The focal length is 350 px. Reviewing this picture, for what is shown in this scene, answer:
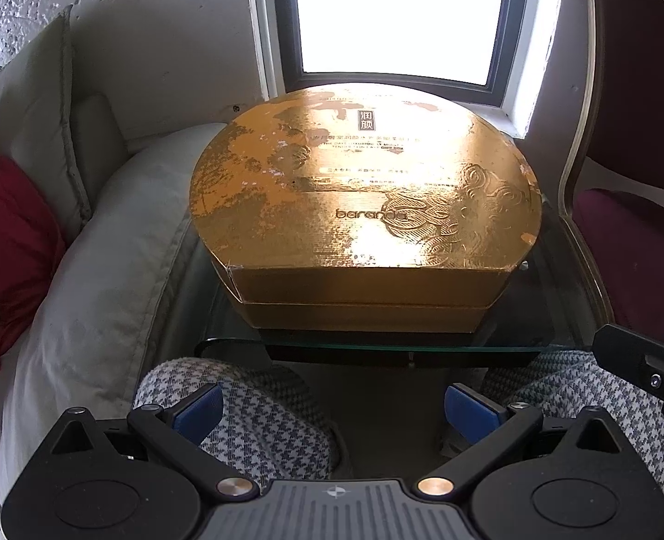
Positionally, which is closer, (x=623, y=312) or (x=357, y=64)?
(x=623, y=312)

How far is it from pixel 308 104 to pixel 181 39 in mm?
347

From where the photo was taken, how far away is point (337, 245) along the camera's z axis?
0.261m

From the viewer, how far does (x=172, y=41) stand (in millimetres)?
482

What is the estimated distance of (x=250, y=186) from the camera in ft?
1.003

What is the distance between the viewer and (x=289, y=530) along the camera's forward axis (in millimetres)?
45

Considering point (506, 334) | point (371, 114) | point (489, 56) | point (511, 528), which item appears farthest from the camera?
point (489, 56)

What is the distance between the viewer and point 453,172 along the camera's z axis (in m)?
0.302

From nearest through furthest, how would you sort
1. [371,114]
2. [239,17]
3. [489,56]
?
[371,114]
[239,17]
[489,56]

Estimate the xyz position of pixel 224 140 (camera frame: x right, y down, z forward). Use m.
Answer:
(-0.119, -0.147, 0.355)

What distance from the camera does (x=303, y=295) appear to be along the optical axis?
0.282 meters

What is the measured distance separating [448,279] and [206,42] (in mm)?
579

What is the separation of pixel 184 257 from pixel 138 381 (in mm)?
168

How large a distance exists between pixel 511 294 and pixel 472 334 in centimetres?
7.5

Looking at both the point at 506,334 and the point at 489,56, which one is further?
the point at 489,56

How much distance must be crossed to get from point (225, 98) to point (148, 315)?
0.444 metres

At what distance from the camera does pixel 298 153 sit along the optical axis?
1.074ft

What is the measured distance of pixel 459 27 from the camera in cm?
54.4

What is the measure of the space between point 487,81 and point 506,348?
603 millimetres

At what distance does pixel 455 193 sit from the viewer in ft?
0.939

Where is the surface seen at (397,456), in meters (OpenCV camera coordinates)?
(0.119, 0.335, 0.551)

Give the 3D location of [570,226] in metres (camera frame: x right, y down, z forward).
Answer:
(0.397, -0.083, 0.474)

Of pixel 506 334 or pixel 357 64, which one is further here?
pixel 357 64
